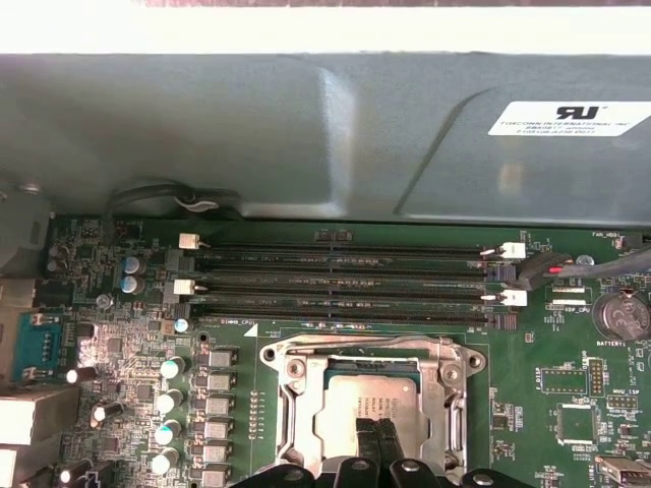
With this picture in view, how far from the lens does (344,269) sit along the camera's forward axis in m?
0.189

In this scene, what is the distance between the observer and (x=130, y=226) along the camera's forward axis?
198 mm

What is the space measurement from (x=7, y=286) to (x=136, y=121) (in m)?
0.122

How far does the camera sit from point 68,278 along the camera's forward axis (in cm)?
19.5

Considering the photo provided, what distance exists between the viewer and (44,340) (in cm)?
18.6

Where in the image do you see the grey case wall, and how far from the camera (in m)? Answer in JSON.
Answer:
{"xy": [304, 133], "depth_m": 0.105}

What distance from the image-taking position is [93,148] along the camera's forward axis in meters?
0.119

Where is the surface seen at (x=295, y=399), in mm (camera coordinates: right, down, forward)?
(-14, 67, 179)

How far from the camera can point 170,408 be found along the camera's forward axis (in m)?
0.177

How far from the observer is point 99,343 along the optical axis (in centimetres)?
19.1

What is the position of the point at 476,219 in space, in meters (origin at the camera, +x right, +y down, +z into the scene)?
(0.069, -0.014, 0.185)

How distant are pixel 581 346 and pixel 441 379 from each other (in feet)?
0.222

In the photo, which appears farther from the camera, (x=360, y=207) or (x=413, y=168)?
(x=360, y=207)

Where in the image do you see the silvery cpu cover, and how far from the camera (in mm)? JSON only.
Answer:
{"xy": [294, 402], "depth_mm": 179}

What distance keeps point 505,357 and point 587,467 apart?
2.28 inches

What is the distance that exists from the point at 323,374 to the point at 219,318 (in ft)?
0.182

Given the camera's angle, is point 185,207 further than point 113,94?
Yes

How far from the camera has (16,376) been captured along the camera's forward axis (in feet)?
0.592

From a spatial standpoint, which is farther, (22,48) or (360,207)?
(360,207)
